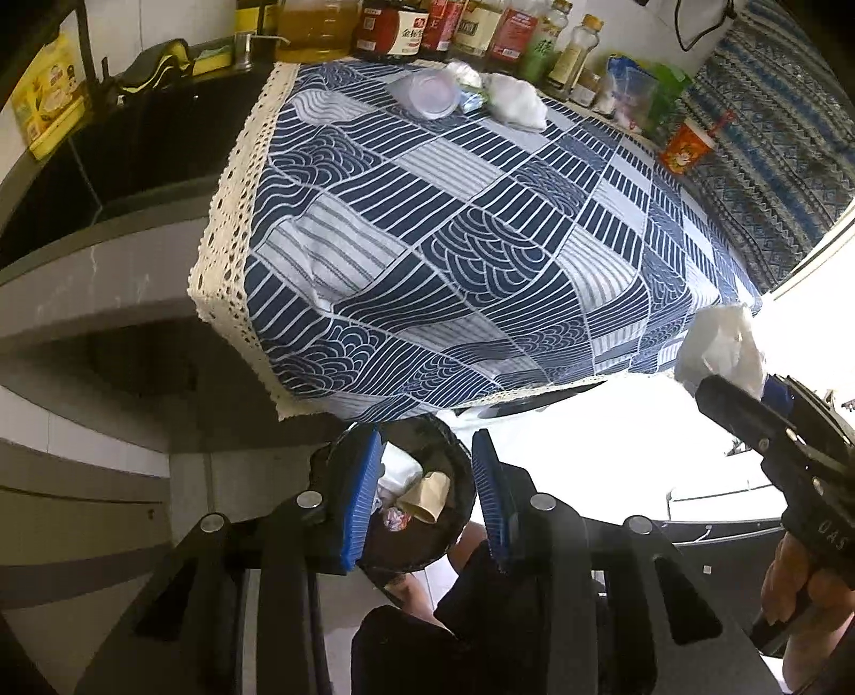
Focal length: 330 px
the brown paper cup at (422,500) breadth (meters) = 0.060
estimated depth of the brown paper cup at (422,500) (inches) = 19.3
